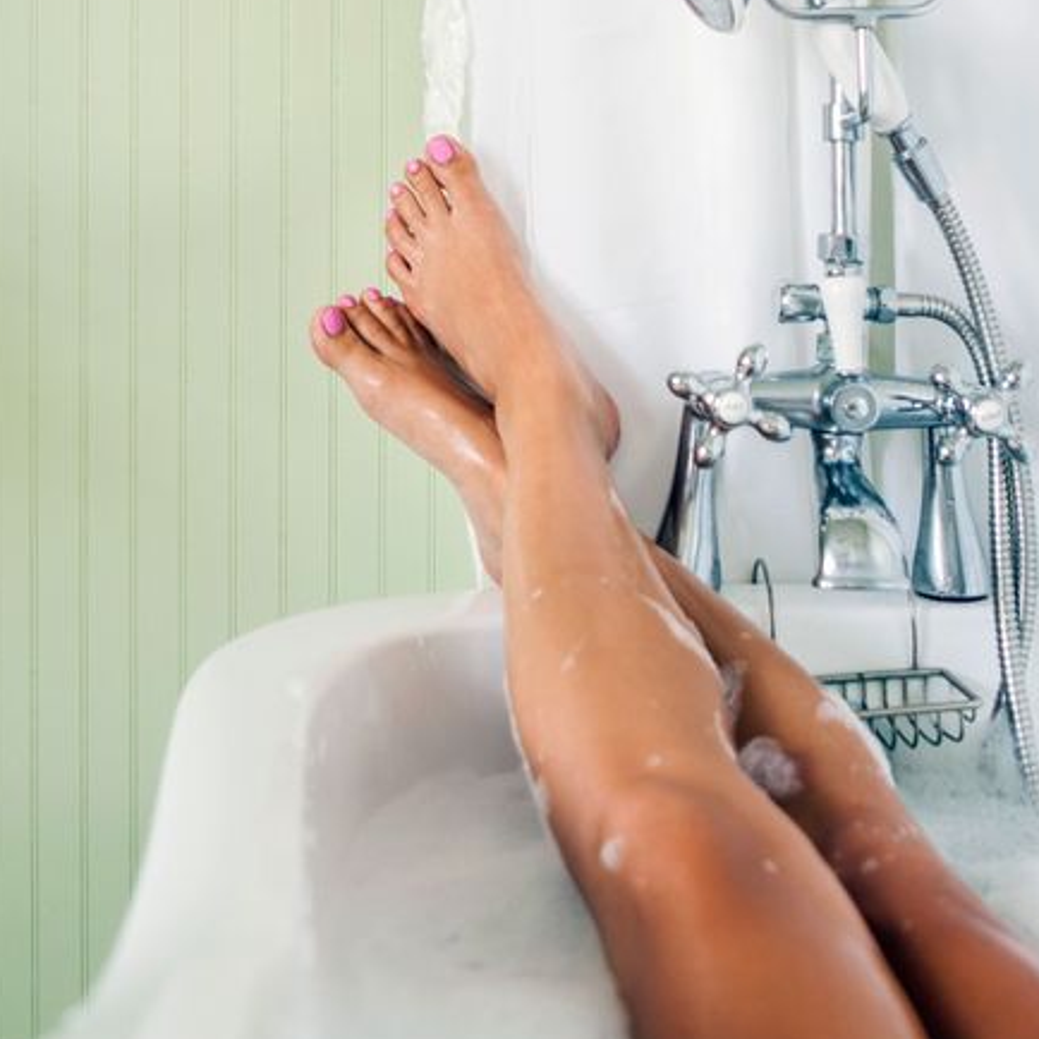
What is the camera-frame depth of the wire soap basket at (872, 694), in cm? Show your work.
Edge pixels: (758, 560), (943, 748)
Real span parallel to the image plane ≈ 20.8 cm
Span in the image = √((943 − 758)² + (748 − 560)²) = 264 px
Focal length ≈ 1260 px
Distance = focal length × real span ÷ span in the image = 1260 × 20.8 ÷ 264 = 99.3 cm
